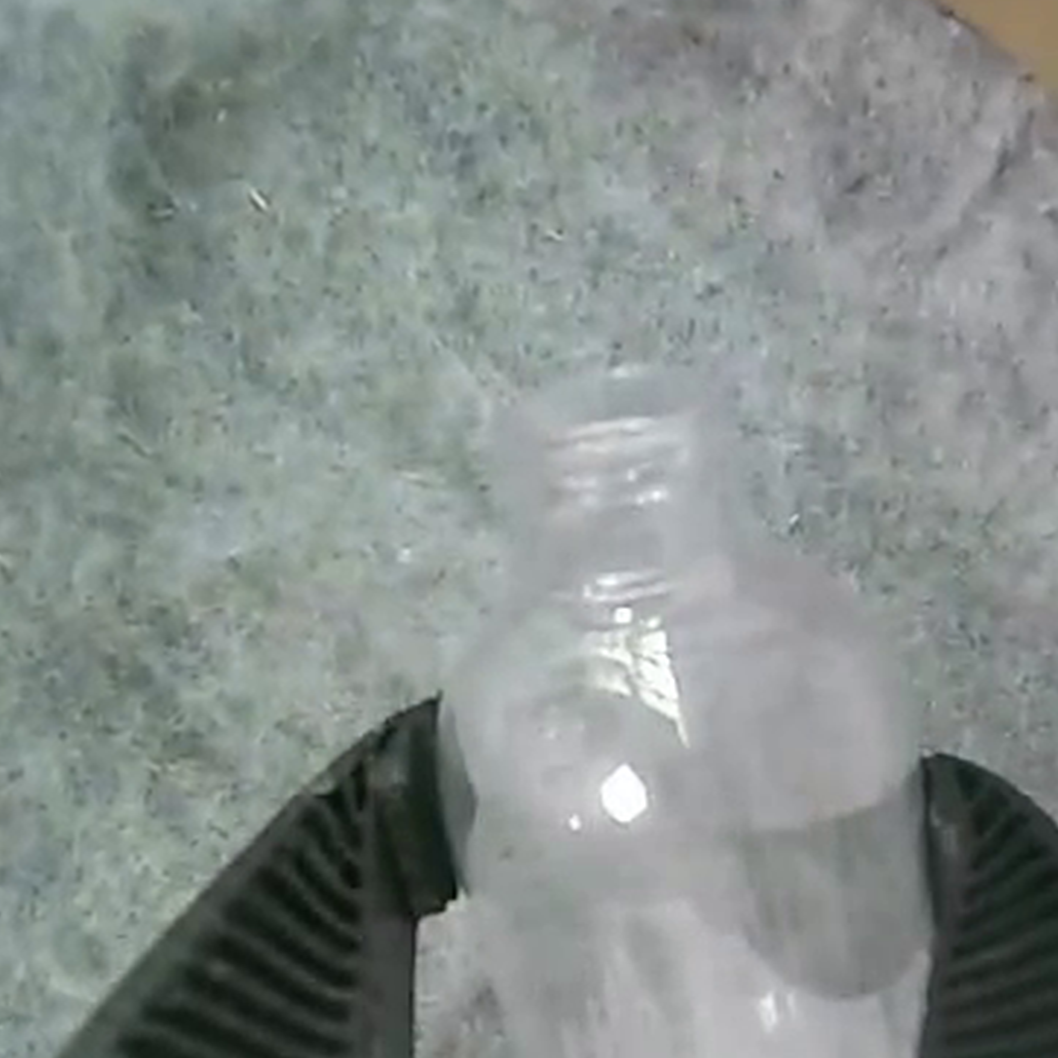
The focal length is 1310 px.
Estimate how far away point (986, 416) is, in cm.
18.1
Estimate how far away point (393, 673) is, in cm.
17.1
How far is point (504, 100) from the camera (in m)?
0.172
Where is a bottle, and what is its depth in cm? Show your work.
Position in the image: (676, 743)
Edges: (455, 835), (918, 803)
Size in the image = sqrt((918 - 455)**2 + (835 - 803)**2) = 464 px
Physical size ~ 4.5 cm
Depth = focal length * physical size / size in the image = 1310 * 4.5 / 464 = 12.7 cm
